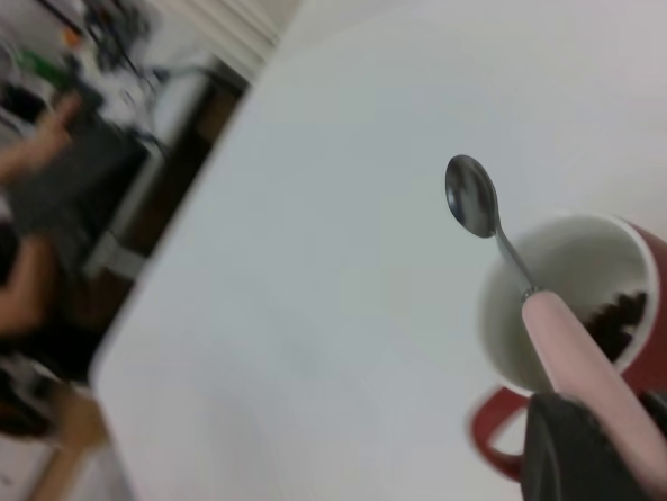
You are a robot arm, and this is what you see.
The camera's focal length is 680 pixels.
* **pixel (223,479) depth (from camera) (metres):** 0.535
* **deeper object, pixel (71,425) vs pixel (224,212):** pixel (71,425)
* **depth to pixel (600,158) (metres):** 0.384
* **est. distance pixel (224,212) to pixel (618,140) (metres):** 0.427
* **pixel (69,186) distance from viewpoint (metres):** 1.196
